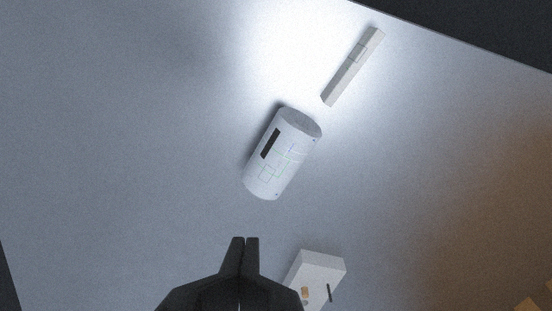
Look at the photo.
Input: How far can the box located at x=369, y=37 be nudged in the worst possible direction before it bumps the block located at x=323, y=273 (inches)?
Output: 11.8
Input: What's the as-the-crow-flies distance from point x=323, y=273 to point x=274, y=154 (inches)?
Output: 11.6
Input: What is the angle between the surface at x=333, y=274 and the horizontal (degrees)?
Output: 1
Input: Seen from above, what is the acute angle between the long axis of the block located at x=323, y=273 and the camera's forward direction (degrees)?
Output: 19
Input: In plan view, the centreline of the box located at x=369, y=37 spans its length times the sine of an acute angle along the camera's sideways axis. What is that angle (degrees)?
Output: 33
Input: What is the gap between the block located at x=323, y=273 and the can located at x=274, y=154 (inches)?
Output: 6.7
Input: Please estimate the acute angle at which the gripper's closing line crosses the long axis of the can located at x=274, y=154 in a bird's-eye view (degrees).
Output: 62
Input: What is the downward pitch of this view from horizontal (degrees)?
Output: 60
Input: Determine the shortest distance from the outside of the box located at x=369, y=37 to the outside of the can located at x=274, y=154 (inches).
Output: 1.2
